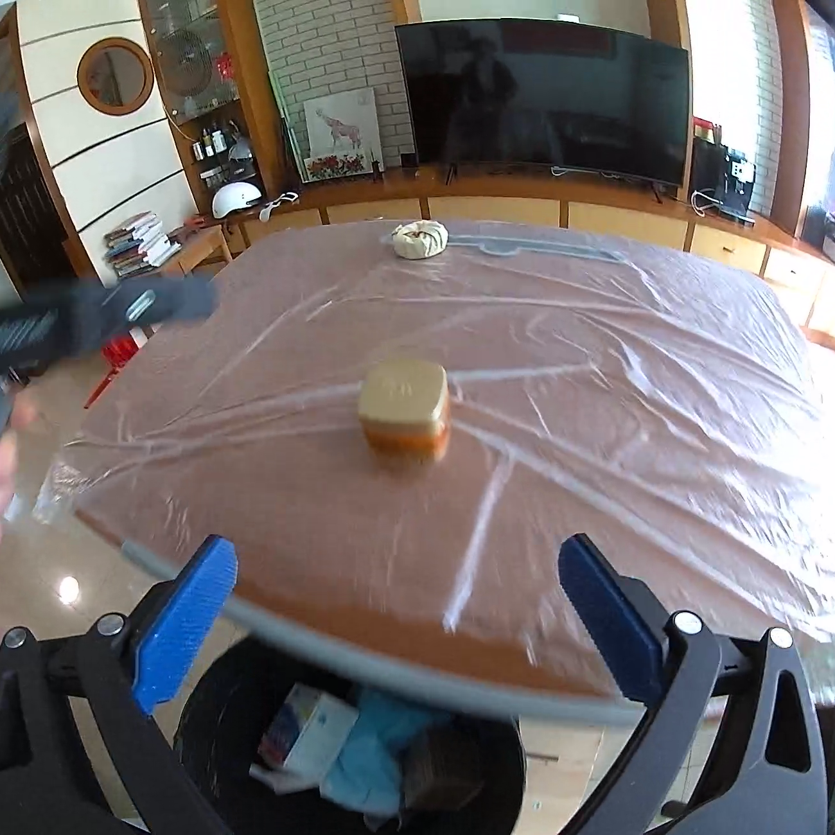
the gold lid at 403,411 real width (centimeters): 4.6
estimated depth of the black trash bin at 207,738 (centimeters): 19.1
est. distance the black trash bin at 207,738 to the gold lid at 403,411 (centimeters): 26.7
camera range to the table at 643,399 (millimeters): 218
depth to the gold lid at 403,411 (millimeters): 193
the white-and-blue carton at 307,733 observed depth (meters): 0.233
